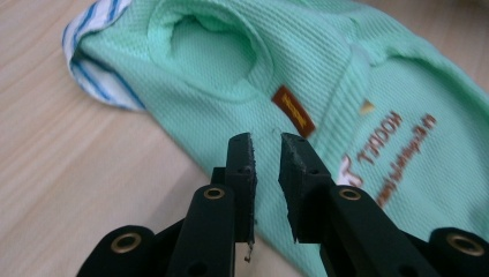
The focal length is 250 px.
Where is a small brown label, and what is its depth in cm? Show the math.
Location: (284, 98)
Edges: (277, 91), (311, 132)
Span in pixels = √((311 − 277)² + (132 − 91)²) = 53 px
Actual span ≈ 2.6 cm
Distance from the camera = focal length × actual span / span in pixels = 250 × 2.6 / 53 = 12.3 cm
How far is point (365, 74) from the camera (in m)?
0.116
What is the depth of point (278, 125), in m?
0.124
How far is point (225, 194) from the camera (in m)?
0.068
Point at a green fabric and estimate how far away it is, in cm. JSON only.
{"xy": [204, 55], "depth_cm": 13.9}
